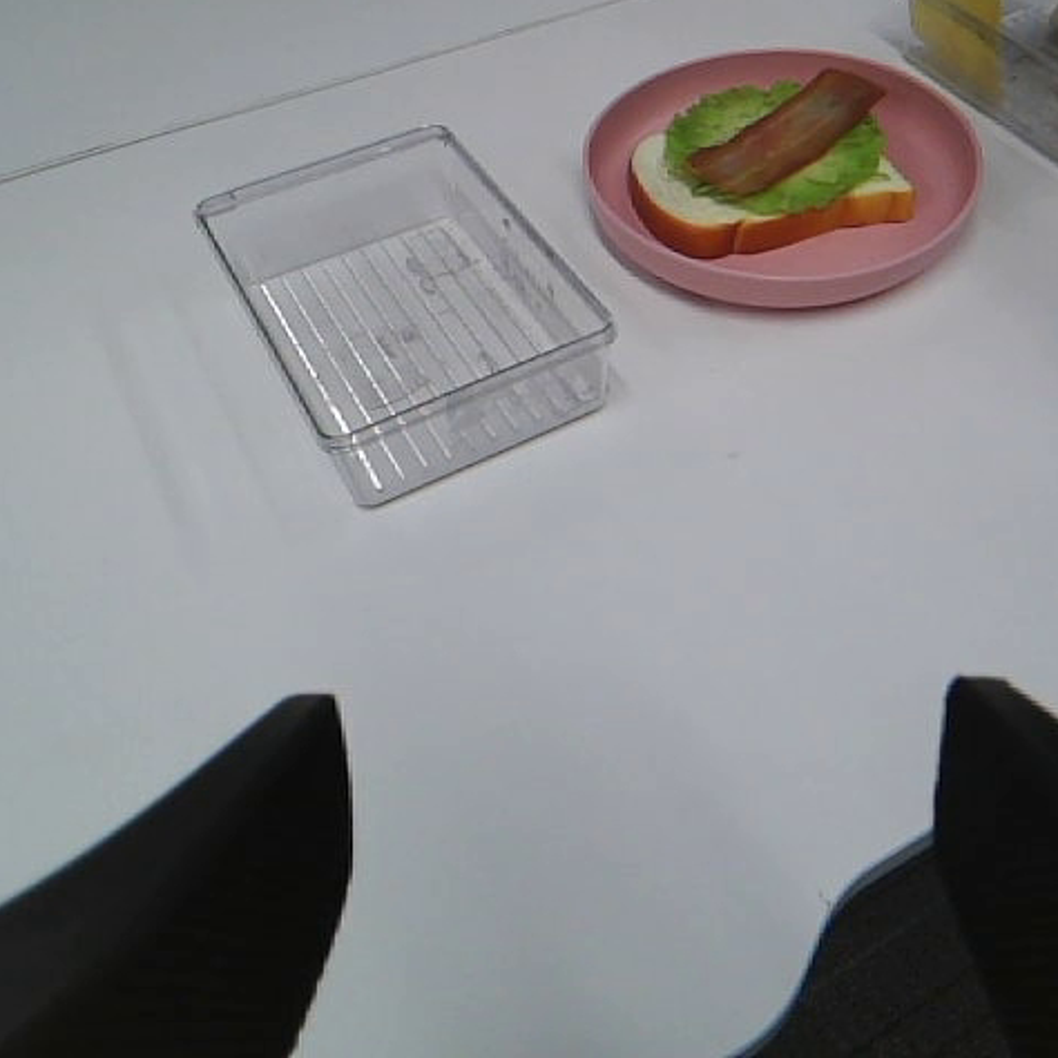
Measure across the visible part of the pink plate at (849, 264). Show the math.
True size ≈ 20.5 cm
Edges: (588, 178), (980, 178)
Apparent size = 980 - 588 = 392 px
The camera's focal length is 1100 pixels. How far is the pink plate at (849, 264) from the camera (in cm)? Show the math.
Depth = focal length × true size / apparent size = 1100 × 20.5 / 392 = 57.5 cm
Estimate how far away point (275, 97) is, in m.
0.69
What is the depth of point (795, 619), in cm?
42.7
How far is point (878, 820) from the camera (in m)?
0.37
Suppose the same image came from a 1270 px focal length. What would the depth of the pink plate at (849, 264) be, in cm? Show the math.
Depth = focal length × true size / apparent size = 1270 × 20.5 / 392 = 66.4 cm
